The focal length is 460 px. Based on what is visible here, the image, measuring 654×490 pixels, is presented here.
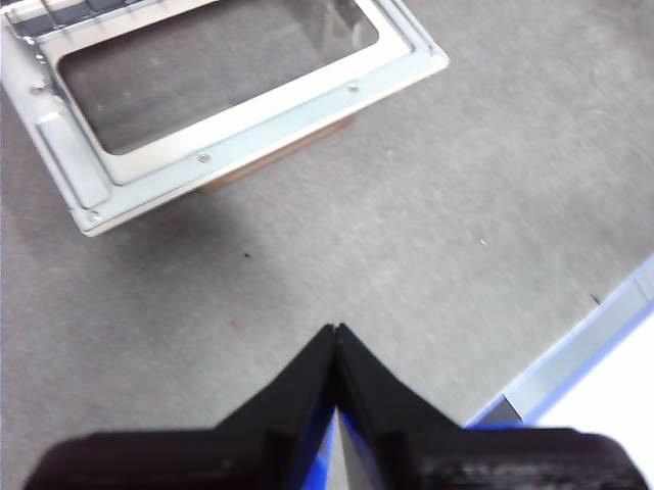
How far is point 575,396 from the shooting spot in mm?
342

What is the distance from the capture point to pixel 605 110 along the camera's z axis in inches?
17.25

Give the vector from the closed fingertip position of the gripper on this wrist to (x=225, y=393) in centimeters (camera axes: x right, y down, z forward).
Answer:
(-7.1, 6.9, 16.9)

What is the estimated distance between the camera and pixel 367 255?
1.150 ft

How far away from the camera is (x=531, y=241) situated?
37.8cm

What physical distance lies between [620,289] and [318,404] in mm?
369

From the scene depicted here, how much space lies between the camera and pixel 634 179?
0.416 meters

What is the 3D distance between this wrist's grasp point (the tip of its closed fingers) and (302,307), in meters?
0.198

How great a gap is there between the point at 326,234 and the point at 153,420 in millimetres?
170

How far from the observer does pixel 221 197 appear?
13.64 inches

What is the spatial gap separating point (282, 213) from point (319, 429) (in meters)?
0.264

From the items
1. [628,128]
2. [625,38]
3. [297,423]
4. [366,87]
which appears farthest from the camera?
[625,38]

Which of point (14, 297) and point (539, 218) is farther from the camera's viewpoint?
point (539, 218)

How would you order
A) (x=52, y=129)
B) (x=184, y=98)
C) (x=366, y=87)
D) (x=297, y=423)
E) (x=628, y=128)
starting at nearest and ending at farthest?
(x=297, y=423), (x=52, y=129), (x=366, y=87), (x=184, y=98), (x=628, y=128)

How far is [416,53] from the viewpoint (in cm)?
36.2

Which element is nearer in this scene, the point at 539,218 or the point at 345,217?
the point at 345,217

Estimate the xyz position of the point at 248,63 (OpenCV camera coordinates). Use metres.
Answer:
(-0.072, -0.153, 0.390)

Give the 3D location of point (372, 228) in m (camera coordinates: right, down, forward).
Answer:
(0.029, -0.014, 0.359)

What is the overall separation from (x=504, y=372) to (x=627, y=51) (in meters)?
0.362

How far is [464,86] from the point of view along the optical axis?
1.378 feet

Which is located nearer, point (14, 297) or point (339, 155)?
point (14, 297)

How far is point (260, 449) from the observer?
0.179 ft

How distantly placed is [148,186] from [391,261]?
17.8 cm

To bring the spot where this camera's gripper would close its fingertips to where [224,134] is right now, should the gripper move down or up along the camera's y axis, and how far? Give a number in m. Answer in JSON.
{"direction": "up", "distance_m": 0.102}

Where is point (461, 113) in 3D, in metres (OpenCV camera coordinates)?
(0.111, -0.116, 0.409)

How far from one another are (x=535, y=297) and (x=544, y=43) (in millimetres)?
259

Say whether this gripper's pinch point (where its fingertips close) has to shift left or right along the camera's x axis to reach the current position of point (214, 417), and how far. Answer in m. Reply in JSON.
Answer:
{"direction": "left", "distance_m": 0.077}
